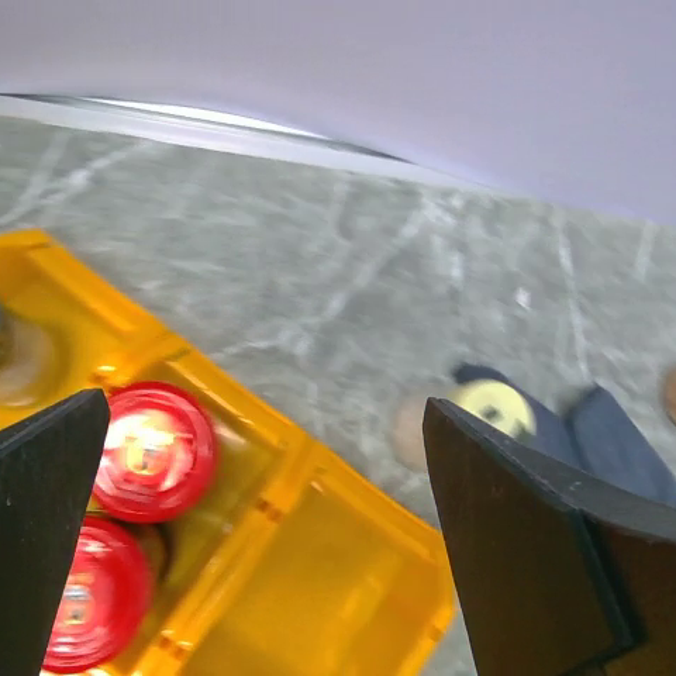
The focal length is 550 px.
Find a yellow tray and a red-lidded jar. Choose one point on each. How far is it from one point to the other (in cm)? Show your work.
Yellow tray: at (303, 573), depth ~ 38.2 cm
Red-lidded jar: at (158, 461), depth ~ 25.6 cm
Difference across the image ~ 12.8 cm
Depth difference = 38.2 - 25.6 = 12.6 cm
Straight-line distance = sqrt(difference across the image**2 + depth difference**2) = sqrt(12.8**2 + 12.6**2) = 18.0 cm
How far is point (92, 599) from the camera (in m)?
0.239
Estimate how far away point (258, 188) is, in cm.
44.4
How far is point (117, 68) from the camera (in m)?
0.402
